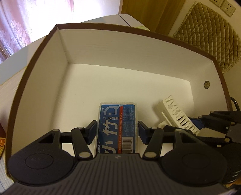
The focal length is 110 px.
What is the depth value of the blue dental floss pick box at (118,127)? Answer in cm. 13.8 cm
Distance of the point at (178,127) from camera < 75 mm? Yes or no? No
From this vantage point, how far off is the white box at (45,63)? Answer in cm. 14.7 cm
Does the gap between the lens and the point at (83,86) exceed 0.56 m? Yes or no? No
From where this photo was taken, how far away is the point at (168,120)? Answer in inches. 6.8 in
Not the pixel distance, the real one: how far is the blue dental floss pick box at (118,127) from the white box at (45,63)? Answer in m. 0.149 m
